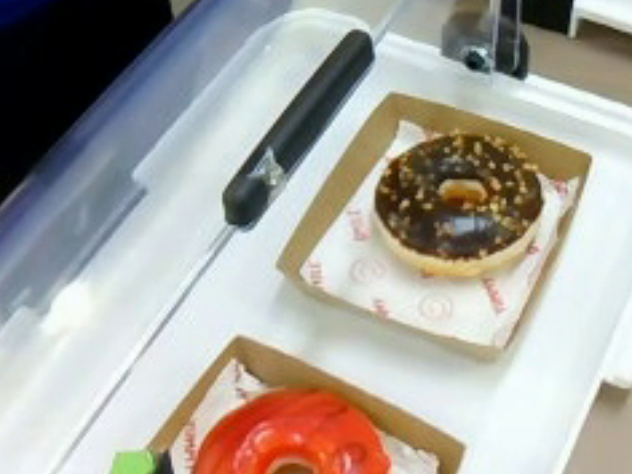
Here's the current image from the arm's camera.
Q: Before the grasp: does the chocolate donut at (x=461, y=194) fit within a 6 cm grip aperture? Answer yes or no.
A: No.
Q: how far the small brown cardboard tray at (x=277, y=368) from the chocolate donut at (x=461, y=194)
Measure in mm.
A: It comes to 145 mm.
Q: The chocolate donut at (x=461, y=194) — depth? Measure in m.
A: Somewhere near 0.536 m.
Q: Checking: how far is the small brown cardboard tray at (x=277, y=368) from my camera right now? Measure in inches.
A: Its depth is about 18.4 in.
